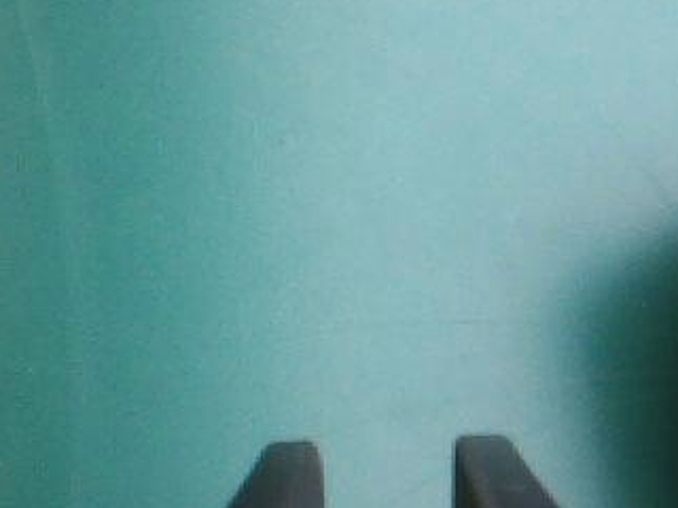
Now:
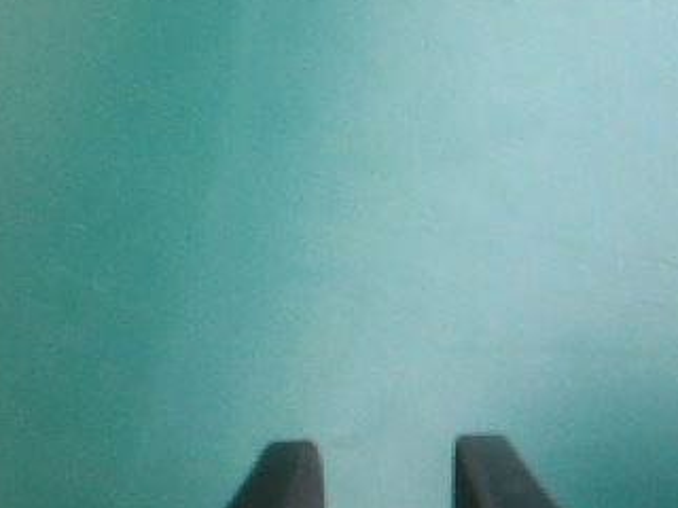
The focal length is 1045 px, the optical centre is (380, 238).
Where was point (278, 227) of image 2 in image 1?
[138, 374]
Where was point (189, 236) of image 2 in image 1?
[67, 401]
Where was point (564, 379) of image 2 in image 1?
[395, 433]
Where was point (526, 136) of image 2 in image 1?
[322, 247]
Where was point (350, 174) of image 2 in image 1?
[188, 316]
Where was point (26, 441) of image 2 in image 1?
out of view
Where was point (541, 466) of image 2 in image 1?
[391, 507]
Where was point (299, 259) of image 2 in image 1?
[161, 395]
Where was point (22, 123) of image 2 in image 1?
out of view
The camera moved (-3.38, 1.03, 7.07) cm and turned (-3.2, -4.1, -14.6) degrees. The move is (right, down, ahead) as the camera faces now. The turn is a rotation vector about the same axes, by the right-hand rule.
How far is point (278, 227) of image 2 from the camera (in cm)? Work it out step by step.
Same point in image 1: (138, 374)
Lens distortion: small
Corrected for the turn = (138, 374) rotated by (3.2, 4.1, 14.6) degrees = (197, 259)
Parallax in x = 197 - 278 = -81 px
Pixels from centre = 197 - 380 = -183 px
Depth = (focal length · move right - pixels from centre · move ahead) / parallax = (1045 · (-3.38) - (-183) · 7.07) / (-81) = (-3532.1 - (-1293.81)) / (-81) = -2238.29 / (-81) = 27.6 cm
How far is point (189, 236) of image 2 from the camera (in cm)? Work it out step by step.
Same point in image 1: (67, 401)
Lens distortion: small
Corrected for the turn = (67, 401) rotated by (3.2, 4.1, 14.6) degrees = (125, 267)
Parallax in x = 125 - 189 = -64 px
Pixels from centre = 125 - 380 = -255 px
Depth = (focal length · move right - pixels from centre · move ahead) / parallax = (1045 · (-3.38) - (-255) · 7.07) / (-64) = (-3532.1 - (-1802.85)) / (-64) = -1729.25 / (-64) = 27.0 cm
